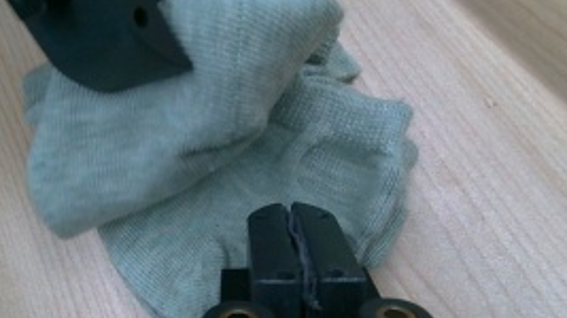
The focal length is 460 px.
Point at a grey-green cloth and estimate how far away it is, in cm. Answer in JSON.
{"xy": [162, 157], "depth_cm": 8.9}
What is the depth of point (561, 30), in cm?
13.0
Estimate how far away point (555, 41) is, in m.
0.129
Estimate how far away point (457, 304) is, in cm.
10.8
